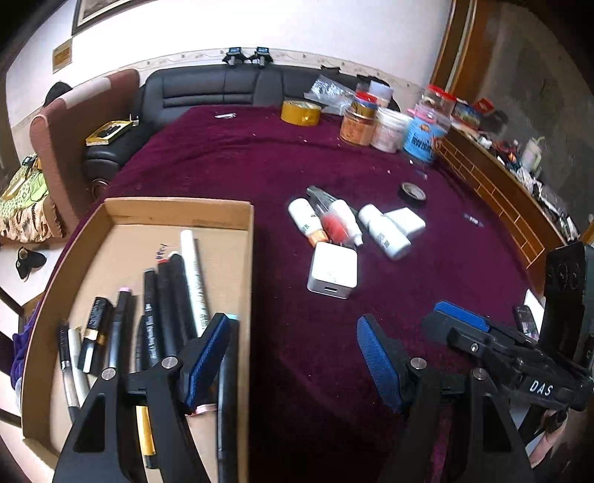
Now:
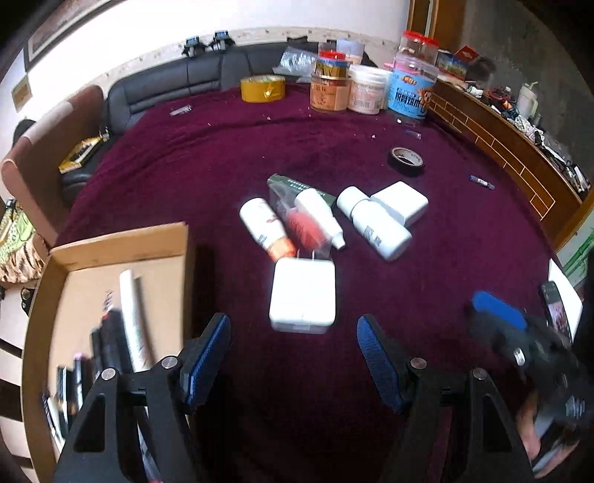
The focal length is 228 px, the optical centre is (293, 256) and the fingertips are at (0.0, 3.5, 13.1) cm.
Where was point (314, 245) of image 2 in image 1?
[341, 239]
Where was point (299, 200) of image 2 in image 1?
[332, 206]
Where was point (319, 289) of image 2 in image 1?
[346, 266]
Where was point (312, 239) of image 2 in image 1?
[340, 235]
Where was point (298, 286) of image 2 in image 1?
[332, 262]
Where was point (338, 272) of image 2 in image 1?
[359, 259]
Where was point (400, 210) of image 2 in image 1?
[404, 226]
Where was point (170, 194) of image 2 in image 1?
[223, 184]
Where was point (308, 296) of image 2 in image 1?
[339, 268]
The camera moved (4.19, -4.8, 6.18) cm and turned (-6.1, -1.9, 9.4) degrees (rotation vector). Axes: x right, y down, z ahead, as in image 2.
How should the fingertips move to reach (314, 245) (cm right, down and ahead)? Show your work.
In image 1: (341, 239)
Lens distortion: small
Without the rotation = (341, 239) rotated by (6.1, 1.9, -9.4) degrees = (344, 206)
Shift in y = 206 - 245 = -39 px
Pixels from centre = 206 - 256 = -50 px
Depth = (focal length * move down - pixels from centre * move ahead) / shift = (228 * (-4.8) - (-50) * 6.18) / (-39) = (-1094.4 - (-309)) / (-39) = -785.4 / (-39) = 20.1 cm
Right of the camera = (x - centre x) * depth / focal length = (314 - 293) * 20.1 / 228 = 1.9 cm
Down from the camera = (y - centre y) * depth / focal length = (245 - 256) * 20.1 / 228 = -1.0 cm
From the fingertips = (right, down, depth) - fingertips = (1.9, -1.0, 20.1) - (0.0, 3.5, 13.1) = (1.9, -4.5, 7.0) cm
If I closed now, would that point be between the fingertips? no
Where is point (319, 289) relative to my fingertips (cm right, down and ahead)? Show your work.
In image 1: (346, 266)
Lens distortion: small
Without the rotation = (346, 266) rotated by (6.1, 1.9, -9.4) degrees = (353, 232)
Shift in y = 232 - 289 = -57 px
Pixels from centre = 232 - 256 = -24 px
Depth = (focal length * move down - pixels from centre * move ahead) / shift = (228 * (-4.8) - (-24) * 6.18) / (-57) = (-1094.4 - (-148.32)) / (-57) = -946.08 / (-57) = 16.6 cm
Right of the camera = (x - centre x) * depth / focal length = (319 - 293) * 16.6 / 228 = 1.9 cm
Down from the camera = (y - centre y) * depth / focal length = (289 - 256) * 16.6 / 228 = 2.4 cm
From the fingertips = (right, down, depth) - fingertips = (1.9, 2.4, 16.6) - (0.0, 3.5, 13.1) = (1.9, -1.1, 3.5) cm
If I closed now, would that point be between the fingertips? no
